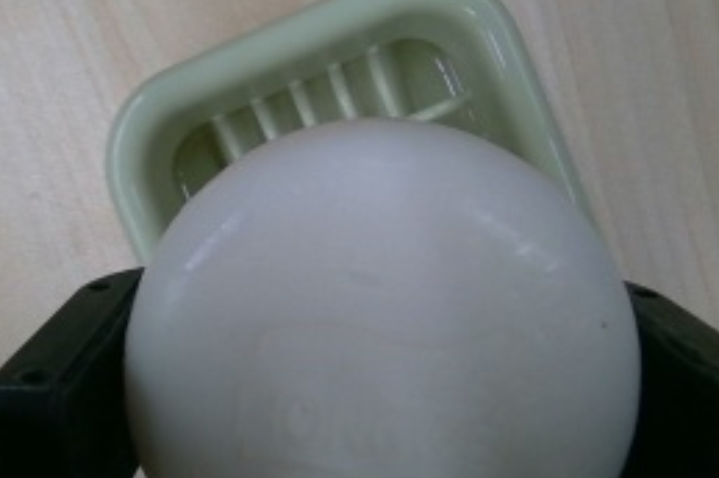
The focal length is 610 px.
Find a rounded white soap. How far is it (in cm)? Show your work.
Location: (381, 337)
Edge pixels: (129, 357), (637, 357)
Span in pixels = 637 − 129 = 508 px
Physical span ≈ 6.1 cm
Distance = focal length × physical span ÷ span in pixels = 610 × 6.1 ÷ 508 = 7.3 cm
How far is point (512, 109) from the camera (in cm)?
11.3
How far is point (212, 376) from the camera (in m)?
0.070
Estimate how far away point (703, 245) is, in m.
0.148
